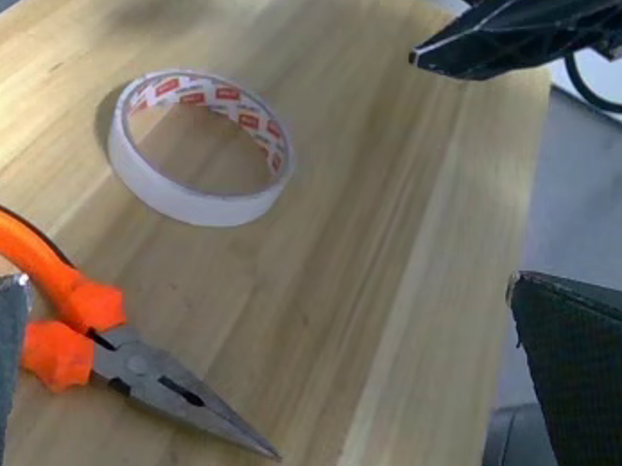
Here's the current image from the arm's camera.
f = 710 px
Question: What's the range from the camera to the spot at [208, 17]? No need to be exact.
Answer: 41 centimeters

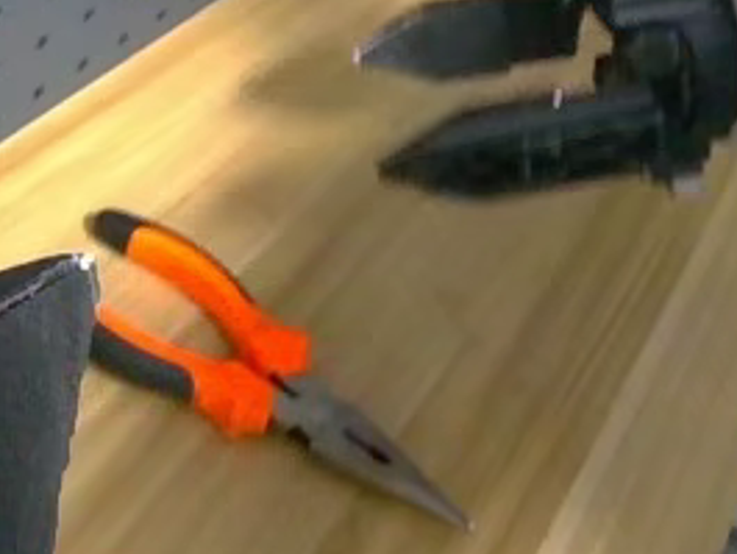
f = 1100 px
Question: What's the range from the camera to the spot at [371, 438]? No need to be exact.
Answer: 35 centimeters

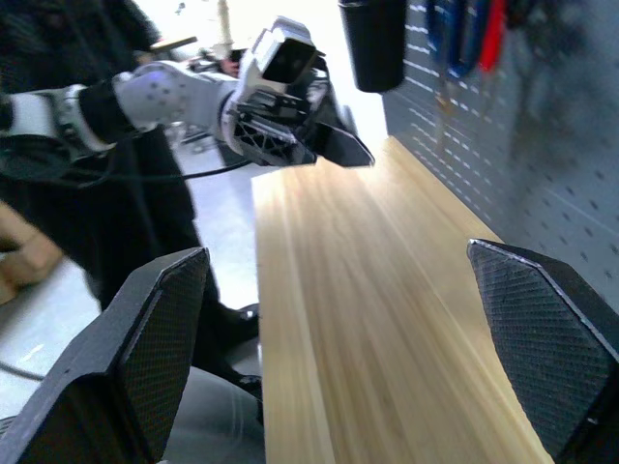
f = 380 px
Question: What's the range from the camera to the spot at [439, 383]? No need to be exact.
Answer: 31 centimeters

